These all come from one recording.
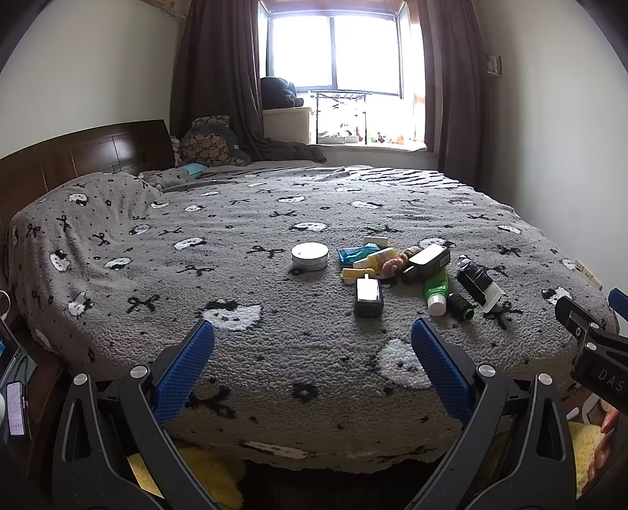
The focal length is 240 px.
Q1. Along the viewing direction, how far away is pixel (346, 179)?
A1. 1081 millimetres

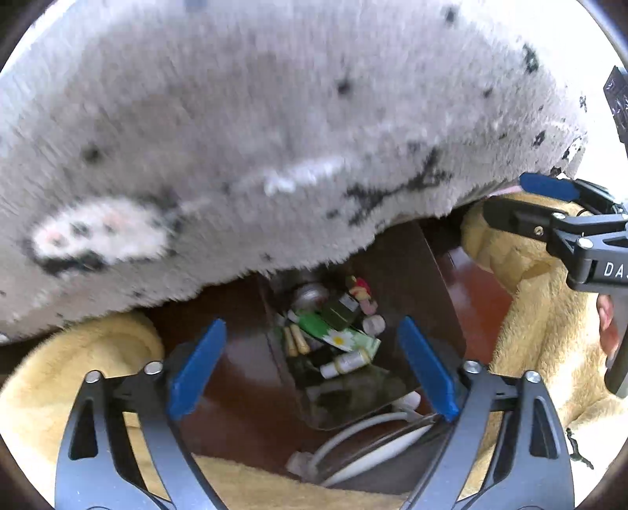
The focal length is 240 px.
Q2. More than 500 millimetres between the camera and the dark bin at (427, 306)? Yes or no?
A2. no

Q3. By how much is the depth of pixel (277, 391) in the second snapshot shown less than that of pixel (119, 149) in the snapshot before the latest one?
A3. 638 millimetres

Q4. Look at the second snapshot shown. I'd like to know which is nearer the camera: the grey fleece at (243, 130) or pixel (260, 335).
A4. the grey fleece at (243, 130)

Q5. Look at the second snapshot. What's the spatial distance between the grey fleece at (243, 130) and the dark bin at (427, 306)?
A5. 246 millimetres

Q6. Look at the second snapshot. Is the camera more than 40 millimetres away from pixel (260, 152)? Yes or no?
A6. yes

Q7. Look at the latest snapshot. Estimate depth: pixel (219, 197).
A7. 104 millimetres

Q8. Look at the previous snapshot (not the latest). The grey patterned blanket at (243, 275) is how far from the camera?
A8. 426 millimetres

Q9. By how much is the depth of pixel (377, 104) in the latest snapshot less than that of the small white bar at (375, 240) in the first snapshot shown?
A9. 415 millimetres

